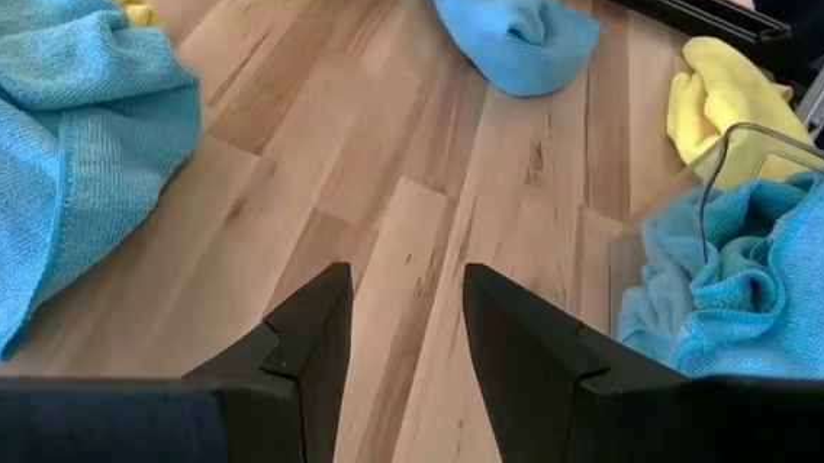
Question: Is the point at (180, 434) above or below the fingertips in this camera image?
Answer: below

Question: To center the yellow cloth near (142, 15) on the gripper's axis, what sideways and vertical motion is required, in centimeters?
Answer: 15.6 centimeters to the left / 6.8 centimeters up

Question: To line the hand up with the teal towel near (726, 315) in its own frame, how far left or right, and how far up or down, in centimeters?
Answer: 14.2 centimeters to the right / 5.7 centimeters down

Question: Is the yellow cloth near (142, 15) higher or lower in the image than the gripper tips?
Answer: higher

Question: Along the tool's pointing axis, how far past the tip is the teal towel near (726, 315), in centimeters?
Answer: 7.5 centimeters

